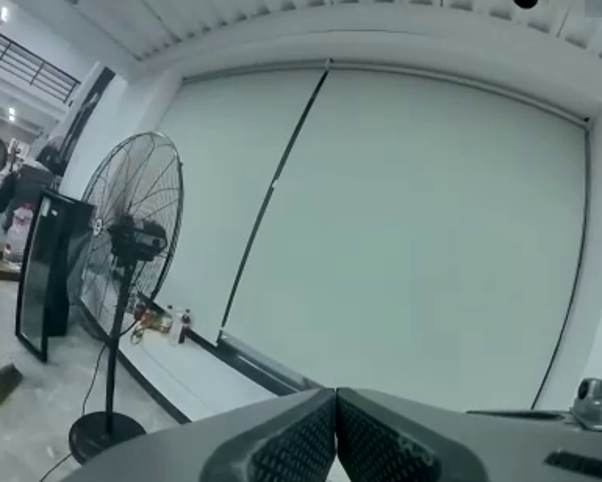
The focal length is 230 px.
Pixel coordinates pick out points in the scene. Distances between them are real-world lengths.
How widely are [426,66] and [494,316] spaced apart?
151.7 cm

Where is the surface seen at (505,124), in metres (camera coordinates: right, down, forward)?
(1.097, -0.700, 0.989)

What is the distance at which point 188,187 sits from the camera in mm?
1757

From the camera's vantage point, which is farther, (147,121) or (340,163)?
(147,121)

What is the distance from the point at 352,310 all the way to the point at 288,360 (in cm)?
43.6

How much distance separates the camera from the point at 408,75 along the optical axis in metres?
1.289

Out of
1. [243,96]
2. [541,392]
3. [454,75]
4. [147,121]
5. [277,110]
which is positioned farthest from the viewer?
[147,121]

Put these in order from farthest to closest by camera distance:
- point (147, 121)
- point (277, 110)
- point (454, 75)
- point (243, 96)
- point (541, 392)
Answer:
point (147, 121) > point (243, 96) > point (277, 110) > point (454, 75) > point (541, 392)

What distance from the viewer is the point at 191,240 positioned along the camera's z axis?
1604 millimetres

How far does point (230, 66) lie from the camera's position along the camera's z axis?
6.304ft

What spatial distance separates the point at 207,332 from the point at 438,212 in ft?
4.889

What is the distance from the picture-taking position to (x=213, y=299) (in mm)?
1418

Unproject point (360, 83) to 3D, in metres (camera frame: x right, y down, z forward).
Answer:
(0.355, -1.036, 1.402)

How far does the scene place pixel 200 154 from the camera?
1.797m

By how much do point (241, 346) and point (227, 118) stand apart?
169.9 cm

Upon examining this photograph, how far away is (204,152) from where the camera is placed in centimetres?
178.6

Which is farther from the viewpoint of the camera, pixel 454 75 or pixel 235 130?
pixel 235 130

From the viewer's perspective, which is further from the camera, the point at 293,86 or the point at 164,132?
the point at 164,132

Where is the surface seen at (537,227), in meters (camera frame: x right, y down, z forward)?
(1.118, -0.109, 0.821)

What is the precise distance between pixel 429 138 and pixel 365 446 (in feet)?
4.640

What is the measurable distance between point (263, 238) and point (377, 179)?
2.322ft

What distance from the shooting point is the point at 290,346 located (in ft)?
3.789

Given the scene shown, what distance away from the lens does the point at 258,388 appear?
3.964 feet
